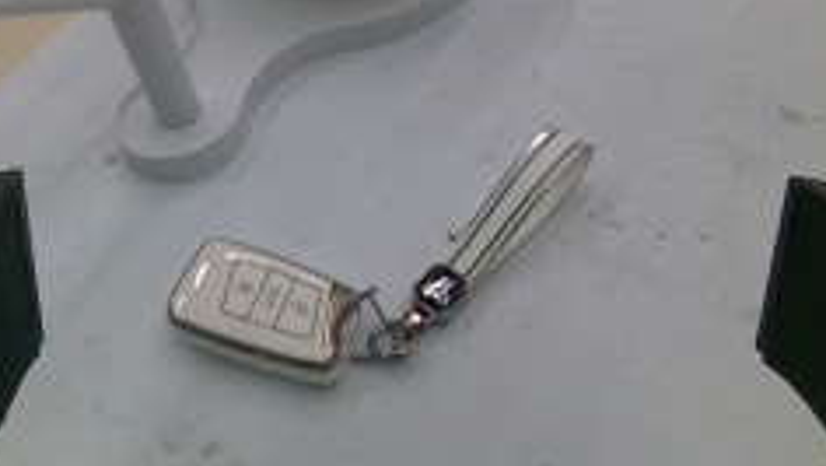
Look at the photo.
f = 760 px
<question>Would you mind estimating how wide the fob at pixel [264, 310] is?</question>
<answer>Maybe 3.7 cm.</answer>
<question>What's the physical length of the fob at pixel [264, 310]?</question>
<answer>Somewhere around 6.4 cm.</answer>
